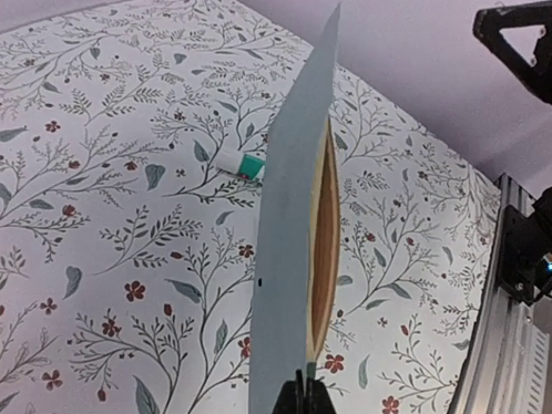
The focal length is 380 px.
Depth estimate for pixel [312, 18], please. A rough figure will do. 0.70 m
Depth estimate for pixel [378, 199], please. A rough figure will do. 0.44 m
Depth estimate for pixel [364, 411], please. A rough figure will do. 0.27 m
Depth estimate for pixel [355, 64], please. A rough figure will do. 0.70 m
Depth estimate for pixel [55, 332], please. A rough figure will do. 0.23 m
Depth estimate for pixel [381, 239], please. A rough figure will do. 0.40 m
